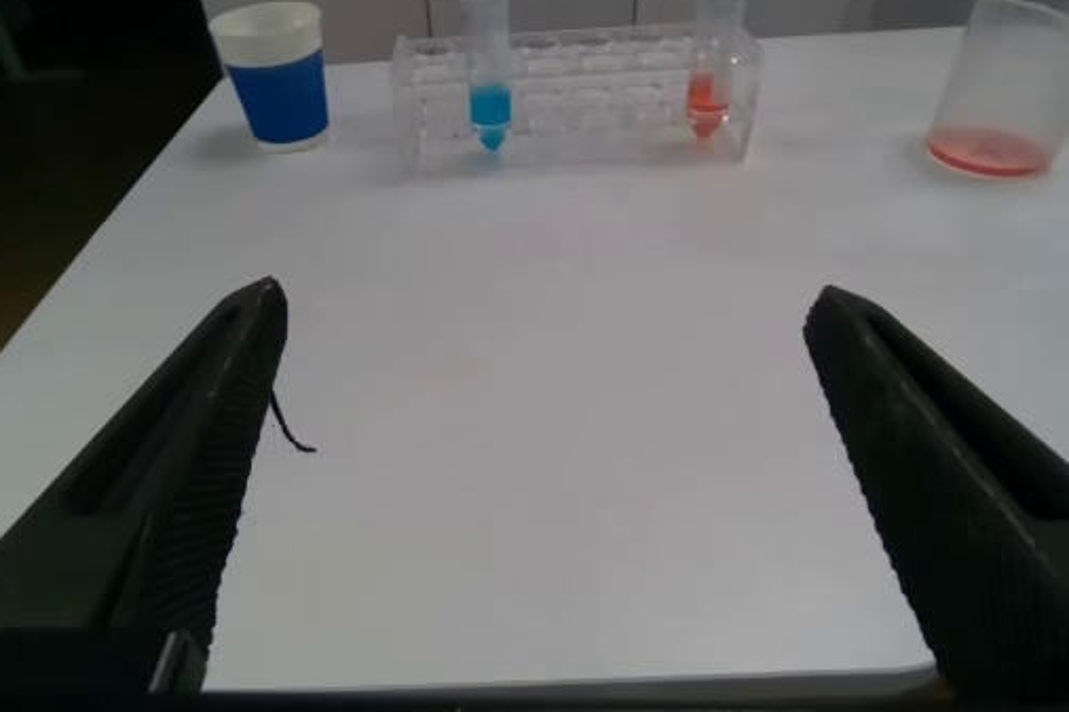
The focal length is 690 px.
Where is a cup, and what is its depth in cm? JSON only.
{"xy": [267, 34], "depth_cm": 45.4}
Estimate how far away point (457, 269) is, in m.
0.39
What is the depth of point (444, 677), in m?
0.22
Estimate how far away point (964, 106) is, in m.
0.42
